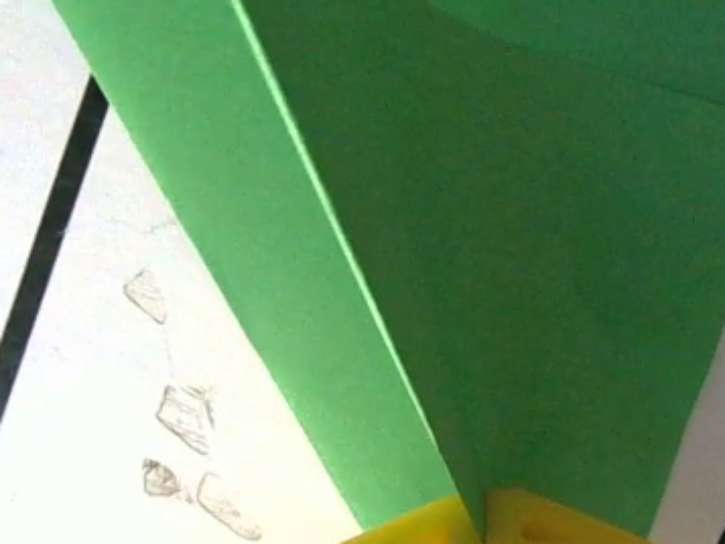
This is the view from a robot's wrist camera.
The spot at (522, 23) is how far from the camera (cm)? 9.5 centimetres
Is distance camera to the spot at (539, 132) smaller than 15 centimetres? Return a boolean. true
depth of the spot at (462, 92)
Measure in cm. 9.7 centimetres
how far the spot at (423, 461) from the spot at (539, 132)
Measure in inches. 1.8 inches
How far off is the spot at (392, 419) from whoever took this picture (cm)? 10.5 centimetres
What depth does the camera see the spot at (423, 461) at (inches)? 4.1 inches
